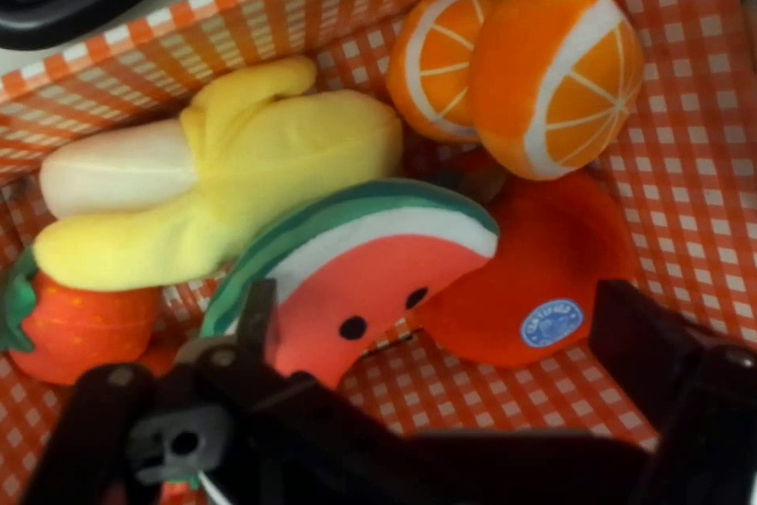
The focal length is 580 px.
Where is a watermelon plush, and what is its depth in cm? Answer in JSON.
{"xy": [368, 249], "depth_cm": 16.0}
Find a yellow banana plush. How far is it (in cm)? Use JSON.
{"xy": [286, 145], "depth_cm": 19.2}
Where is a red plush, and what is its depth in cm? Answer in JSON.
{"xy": [513, 311], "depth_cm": 18.5}
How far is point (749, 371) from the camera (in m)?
0.110
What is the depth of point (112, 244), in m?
0.181
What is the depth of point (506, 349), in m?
0.195
